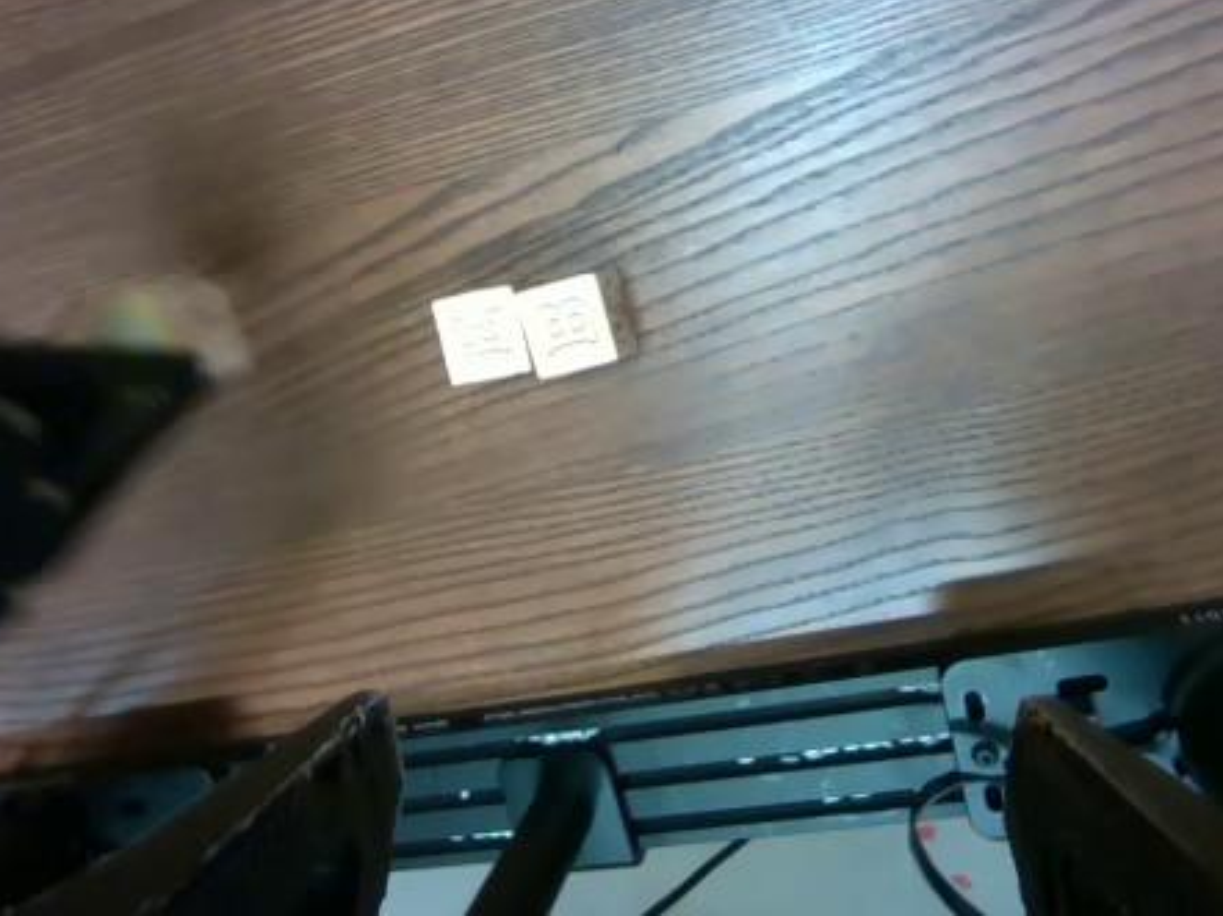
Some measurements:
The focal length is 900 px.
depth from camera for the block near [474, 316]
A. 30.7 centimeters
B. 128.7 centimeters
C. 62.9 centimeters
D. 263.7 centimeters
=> A
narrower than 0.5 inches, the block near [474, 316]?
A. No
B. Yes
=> A
